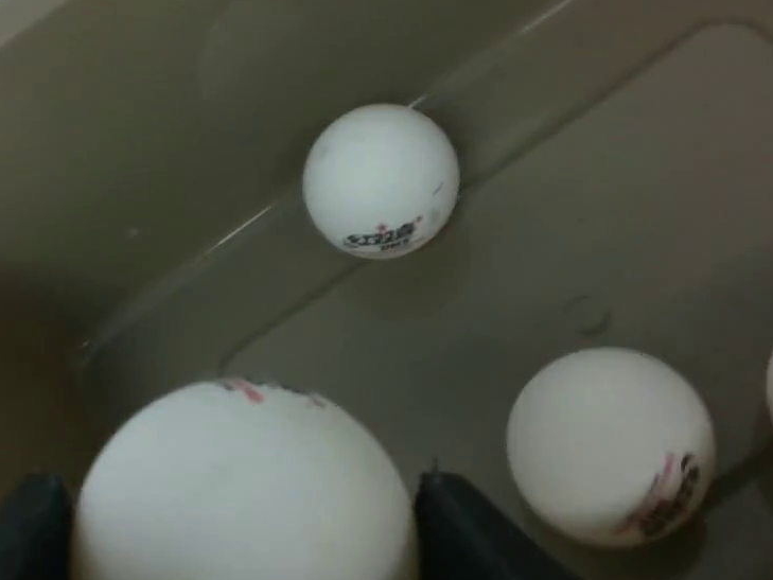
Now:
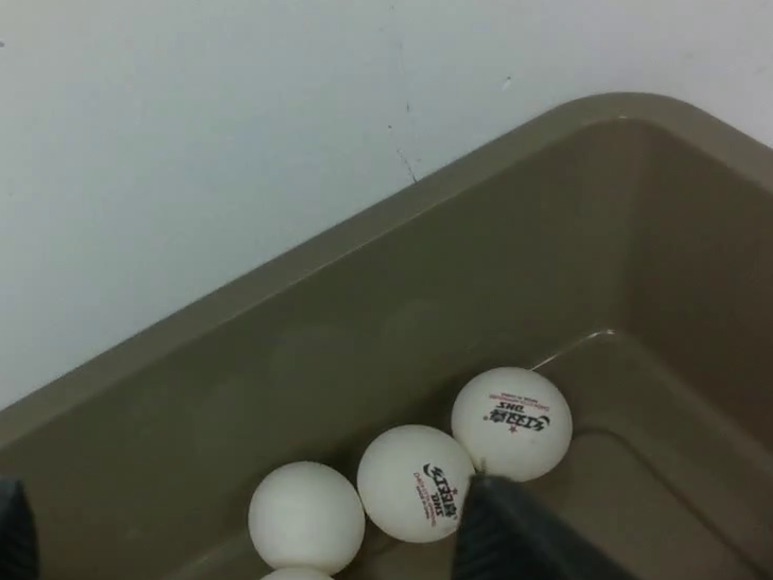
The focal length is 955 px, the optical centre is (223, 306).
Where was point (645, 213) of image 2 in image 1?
out of view
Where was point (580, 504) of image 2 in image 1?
[701, 117]
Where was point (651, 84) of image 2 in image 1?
out of view
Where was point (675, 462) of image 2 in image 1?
out of view
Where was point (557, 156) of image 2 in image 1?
out of view
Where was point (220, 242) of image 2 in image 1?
out of view
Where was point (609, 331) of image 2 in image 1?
out of view
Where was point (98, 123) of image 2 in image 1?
out of view
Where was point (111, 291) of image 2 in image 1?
out of view
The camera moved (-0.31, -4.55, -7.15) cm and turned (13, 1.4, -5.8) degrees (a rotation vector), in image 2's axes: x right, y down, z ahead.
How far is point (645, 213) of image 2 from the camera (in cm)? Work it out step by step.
Same point in image 1: out of view, so can't triangulate
Estimated depth ~ 31.8 cm
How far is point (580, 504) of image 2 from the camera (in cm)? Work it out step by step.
Same point in image 1: (701, 117)
Lens distortion: small
With the camera's turn undone = (701, 117) rotated by (-13, -1.4, 5.8) degrees = (672, 383)
Parallax in y = 383 - 504 = -121 px
Pixels from centre = 383 - 306 = 77 px
Depth = (focal length * move down - pixels from centre * move ahead) / parallax = (955 * (-4.55) - 77 * (-7.15)) / (-121) = (-4345.25 - (-550.55)) / (-121) = -3794.7 / (-121) = 31.4 cm
